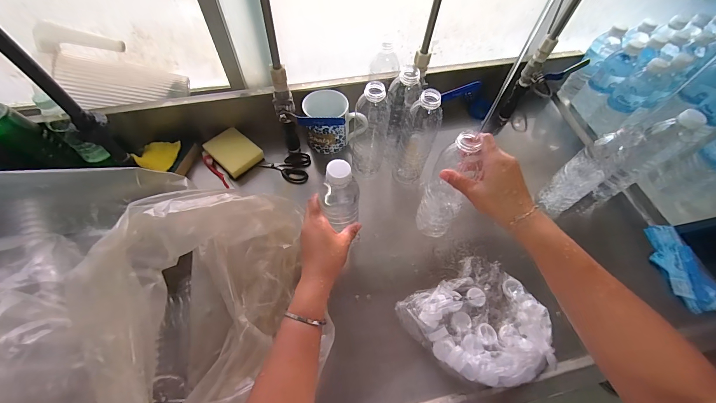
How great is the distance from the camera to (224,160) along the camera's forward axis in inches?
25.08

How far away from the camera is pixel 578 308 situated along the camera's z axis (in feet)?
1.110

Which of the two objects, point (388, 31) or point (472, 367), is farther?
point (388, 31)

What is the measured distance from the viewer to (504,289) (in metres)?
0.530

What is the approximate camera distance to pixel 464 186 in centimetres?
40.1

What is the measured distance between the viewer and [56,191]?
1.494 feet

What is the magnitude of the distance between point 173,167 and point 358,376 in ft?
1.648

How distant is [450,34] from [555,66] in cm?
26.7

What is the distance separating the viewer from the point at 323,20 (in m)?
0.655

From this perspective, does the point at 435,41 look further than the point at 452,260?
Yes

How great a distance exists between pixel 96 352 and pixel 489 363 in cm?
49.8

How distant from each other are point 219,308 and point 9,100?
2.120ft

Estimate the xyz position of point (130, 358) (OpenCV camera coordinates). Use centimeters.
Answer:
(-25.7, 17.6, 34.7)

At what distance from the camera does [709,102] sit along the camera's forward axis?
2.171ft

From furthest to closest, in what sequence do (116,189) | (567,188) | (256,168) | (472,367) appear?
(256,168), (567,188), (116,189), (472,367)

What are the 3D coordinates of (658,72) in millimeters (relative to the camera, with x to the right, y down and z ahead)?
(601, -257, 614)

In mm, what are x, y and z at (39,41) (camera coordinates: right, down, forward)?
(-547, -274, 528)

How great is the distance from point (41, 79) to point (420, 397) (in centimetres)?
70.0

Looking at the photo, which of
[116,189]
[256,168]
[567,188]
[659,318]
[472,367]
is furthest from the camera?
[256,168]

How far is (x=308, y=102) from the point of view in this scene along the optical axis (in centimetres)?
60.6

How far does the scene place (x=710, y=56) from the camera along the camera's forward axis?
2.261ft

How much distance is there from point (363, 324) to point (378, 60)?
463 mm
